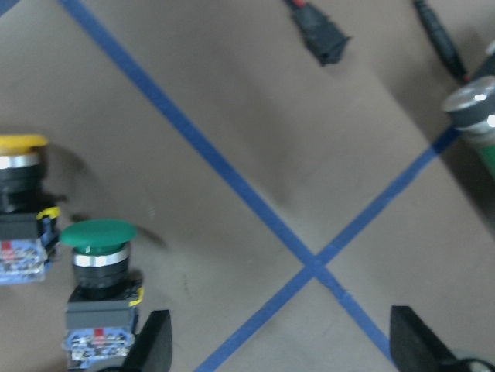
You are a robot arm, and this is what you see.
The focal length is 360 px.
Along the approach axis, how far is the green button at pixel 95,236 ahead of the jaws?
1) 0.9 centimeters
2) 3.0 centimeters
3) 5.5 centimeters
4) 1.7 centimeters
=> 2) 3.0 centimeters
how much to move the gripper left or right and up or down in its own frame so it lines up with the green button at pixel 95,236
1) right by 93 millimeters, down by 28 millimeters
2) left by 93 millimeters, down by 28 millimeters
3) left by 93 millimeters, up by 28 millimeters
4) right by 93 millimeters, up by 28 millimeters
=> 3) left by 93 millimeters, up by 28 millimeters
